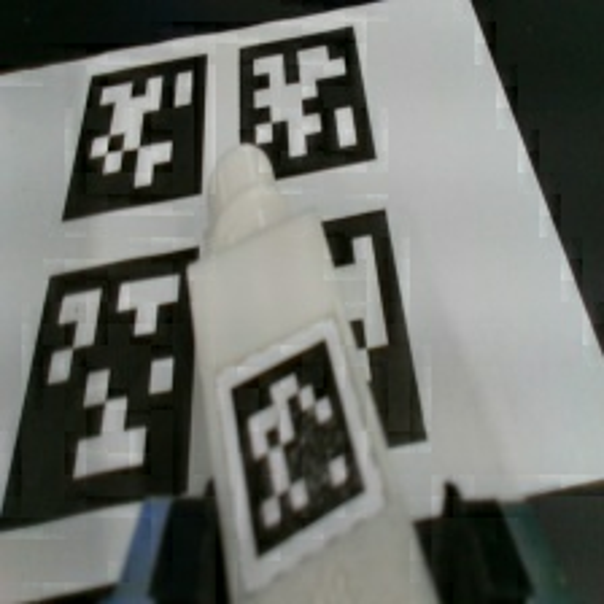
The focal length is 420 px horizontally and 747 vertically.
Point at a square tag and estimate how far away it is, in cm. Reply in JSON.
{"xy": [141, 136], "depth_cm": 16.0}
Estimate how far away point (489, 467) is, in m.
0.10
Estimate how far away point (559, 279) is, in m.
0.12
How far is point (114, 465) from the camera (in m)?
0.11
